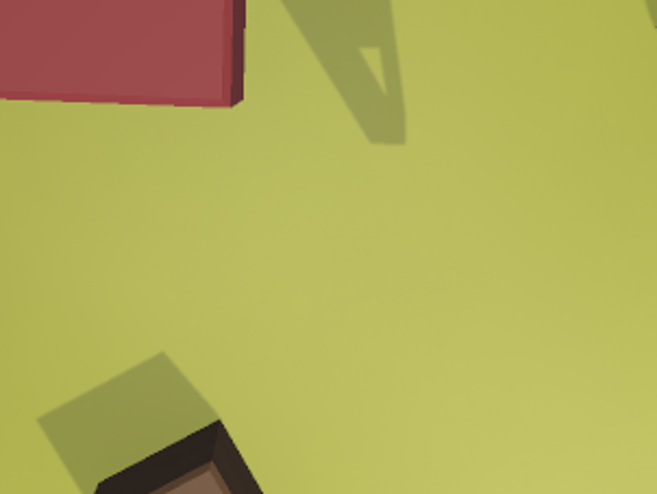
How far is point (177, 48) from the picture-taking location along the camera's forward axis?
0.583 feet

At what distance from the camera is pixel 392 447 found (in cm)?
24.7

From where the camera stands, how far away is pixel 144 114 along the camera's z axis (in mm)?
236

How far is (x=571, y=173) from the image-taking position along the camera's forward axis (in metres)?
0.240

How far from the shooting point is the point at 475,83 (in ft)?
0.777

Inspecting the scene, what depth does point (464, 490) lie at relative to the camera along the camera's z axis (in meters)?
0.249
